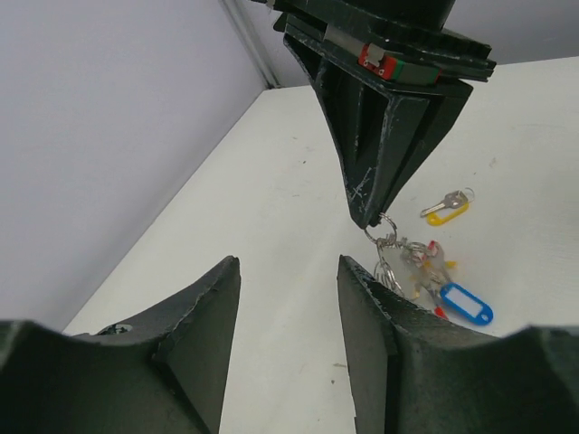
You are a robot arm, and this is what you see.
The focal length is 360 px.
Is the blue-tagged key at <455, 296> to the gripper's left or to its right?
right
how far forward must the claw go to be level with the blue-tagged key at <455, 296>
around 8.0 cm
